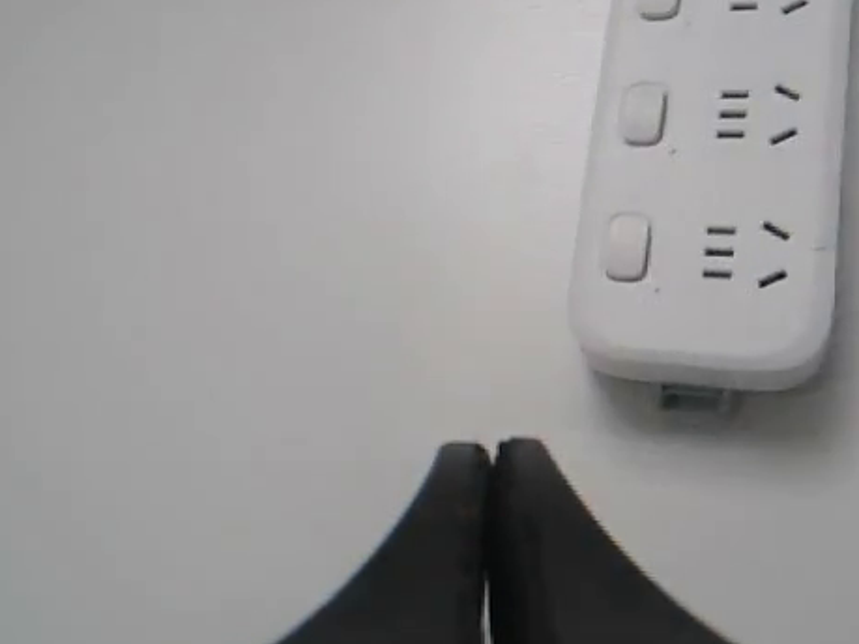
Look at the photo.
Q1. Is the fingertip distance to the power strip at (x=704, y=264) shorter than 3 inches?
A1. No.

